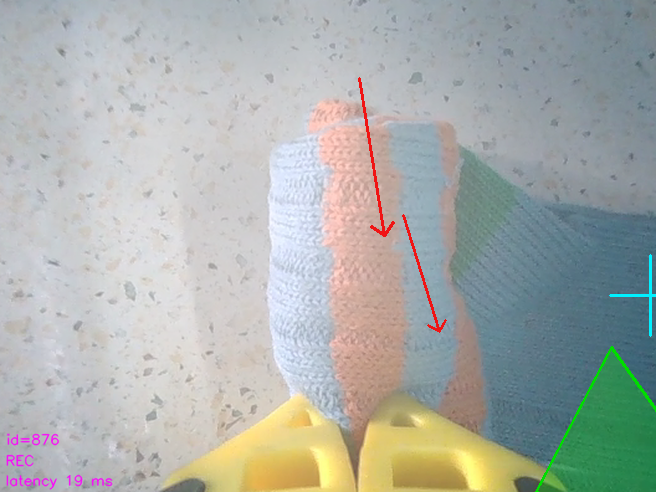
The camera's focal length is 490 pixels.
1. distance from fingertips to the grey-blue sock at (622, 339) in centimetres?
The grey-blue sock at (622, 339) is 7.2 cm away.
